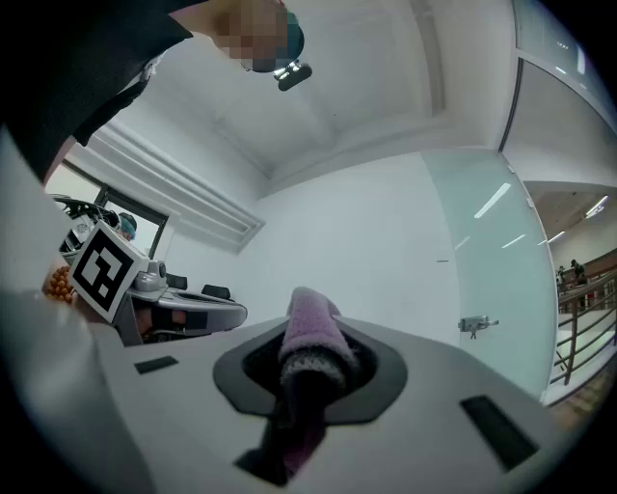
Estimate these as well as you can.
Depth estimate for the spot at pixel (258, 121), please.
1.65 m.
From the camera's point of view, is the spot at pixel (331, 214) more than 3 m away?
No.
distance from camera to the spot at pixel (218, 207)?
1.56 m.
How far from the camera would you say the spot at pixel (298, 174) is?
2.03 m.
